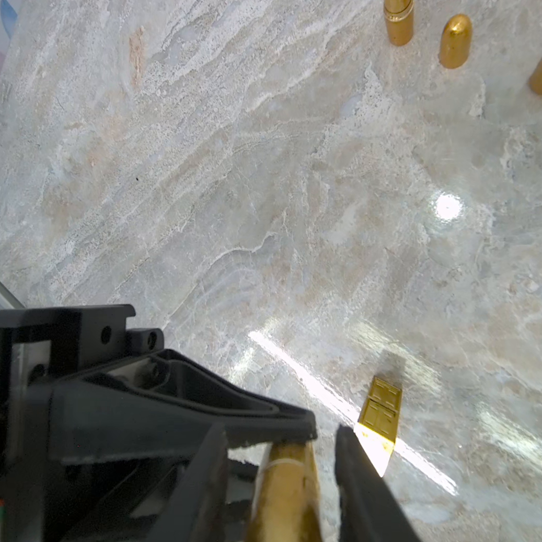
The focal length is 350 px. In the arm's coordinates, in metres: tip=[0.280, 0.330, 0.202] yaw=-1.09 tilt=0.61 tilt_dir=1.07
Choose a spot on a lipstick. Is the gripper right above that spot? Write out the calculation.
Lipstick: pixel (284, 511)
Going straight down, the gripper lands at: (288, 443)
Offset right in the image: about 0.006 m
Offset up in the image: about -0.004 m
Image right, in the arm's axes = (cos(yaw), sin(yaw)) = (cos(-1.09), sin(-1.09)) = (0.462, -0.887)
Image up, in the arm's axes = (-sin(yaw), cos(yaw)) = (0.887, 0.462)
Move = offset right * image right + offset up * image up = 0.006 * (0.462, -0.887) + (-0.004) * (0.887, 0.462) = (-0.001, -0.007) m
Goal = tip + move = (0.280, 0.330) + (-0.001, -0.007) = (0.279, 0.323) m
Length of the move = sqrt((-0.001)^2 + (-0.007)^2) = 0.007 m
Lined up (within 0.02 m)? 0.007 < 0.02, so yes
